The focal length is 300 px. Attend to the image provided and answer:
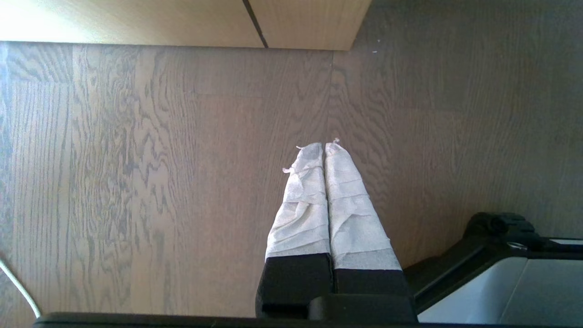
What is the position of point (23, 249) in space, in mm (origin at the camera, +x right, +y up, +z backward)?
(-584, -181, -637)

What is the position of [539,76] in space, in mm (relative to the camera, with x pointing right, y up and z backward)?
(472, 171, -556)

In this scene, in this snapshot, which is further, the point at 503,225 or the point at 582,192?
the point at 582,192

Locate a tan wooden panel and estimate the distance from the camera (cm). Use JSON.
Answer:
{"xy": [160, 20], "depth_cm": 44.6}

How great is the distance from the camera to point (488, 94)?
563mm

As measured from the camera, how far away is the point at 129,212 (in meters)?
0.615

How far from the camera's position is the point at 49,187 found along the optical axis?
62.0 cm

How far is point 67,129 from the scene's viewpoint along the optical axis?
0.606 metres

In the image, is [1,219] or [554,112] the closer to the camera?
[554,112]

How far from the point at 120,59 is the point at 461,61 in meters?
0.665

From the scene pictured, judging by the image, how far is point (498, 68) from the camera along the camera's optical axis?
55.8 centimetres

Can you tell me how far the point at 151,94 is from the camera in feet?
1.936

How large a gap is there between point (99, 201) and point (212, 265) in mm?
273

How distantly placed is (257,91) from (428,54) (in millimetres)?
335

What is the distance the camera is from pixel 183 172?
601 millimetres

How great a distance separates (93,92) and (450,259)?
0.744 m

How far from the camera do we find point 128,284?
2.066 ft
